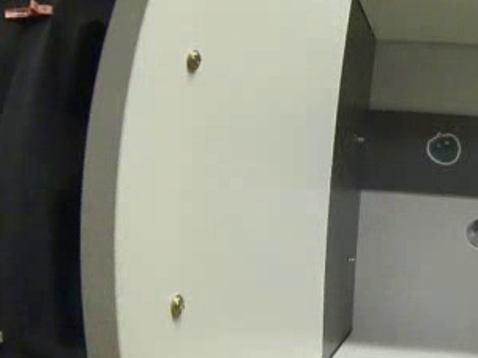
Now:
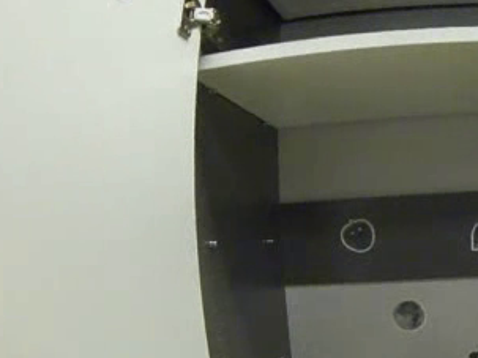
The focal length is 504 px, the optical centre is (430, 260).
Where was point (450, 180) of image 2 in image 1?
out of view
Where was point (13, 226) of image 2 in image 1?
[240, 4]
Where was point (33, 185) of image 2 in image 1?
out of view
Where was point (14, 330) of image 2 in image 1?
[215, 103]
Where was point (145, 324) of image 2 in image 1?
[295, 163]
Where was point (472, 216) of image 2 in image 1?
out of view
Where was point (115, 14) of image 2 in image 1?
out of view
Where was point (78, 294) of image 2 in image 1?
[263, 101]
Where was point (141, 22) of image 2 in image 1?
out of view
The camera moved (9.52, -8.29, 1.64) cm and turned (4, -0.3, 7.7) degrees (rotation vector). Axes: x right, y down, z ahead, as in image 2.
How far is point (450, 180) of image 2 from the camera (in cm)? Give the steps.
Same point in image 1: out of view, so can't triangulate
Estimated depth ≈ 64.2 cm
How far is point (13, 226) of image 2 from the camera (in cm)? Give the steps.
Same point in image 1: (240, 4)
Lens distortion: too large to triangulate
Estimated depth ≈ 17.3 cm
